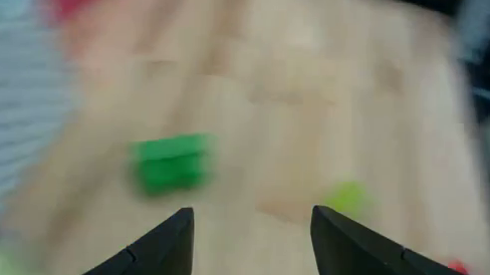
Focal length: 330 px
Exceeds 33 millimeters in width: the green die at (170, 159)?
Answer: yes
